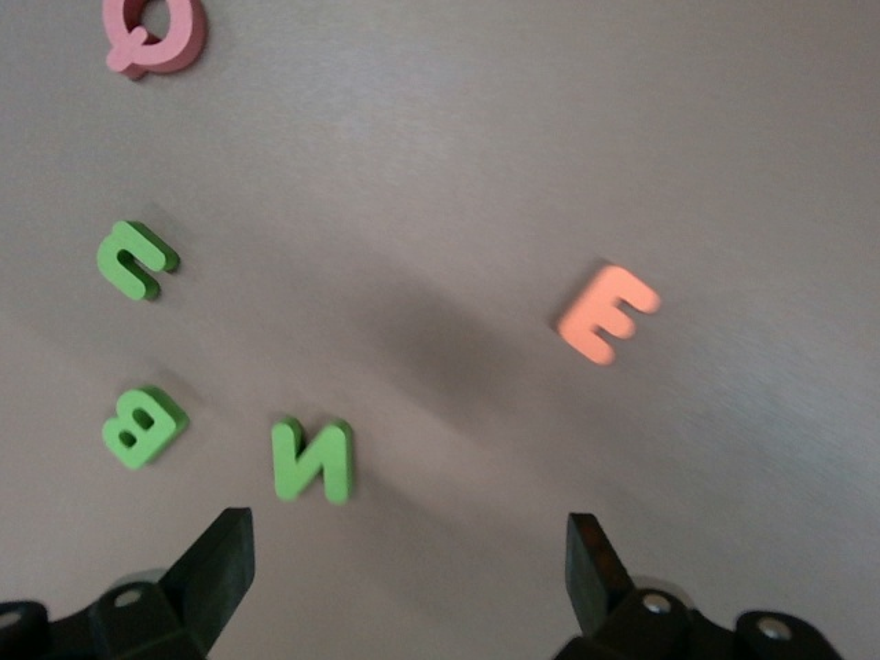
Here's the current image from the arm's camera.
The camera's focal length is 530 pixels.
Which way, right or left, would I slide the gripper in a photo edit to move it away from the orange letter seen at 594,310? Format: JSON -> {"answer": "left"}
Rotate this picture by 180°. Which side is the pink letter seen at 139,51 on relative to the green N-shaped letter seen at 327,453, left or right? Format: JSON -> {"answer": "right"}
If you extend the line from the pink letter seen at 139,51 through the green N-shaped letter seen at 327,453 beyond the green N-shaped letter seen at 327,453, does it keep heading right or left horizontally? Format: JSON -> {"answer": "right"}
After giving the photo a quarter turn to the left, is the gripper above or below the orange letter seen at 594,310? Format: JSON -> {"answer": "below"}
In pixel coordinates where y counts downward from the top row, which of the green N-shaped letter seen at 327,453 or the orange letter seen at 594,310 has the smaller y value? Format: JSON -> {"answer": "the orange letter"}
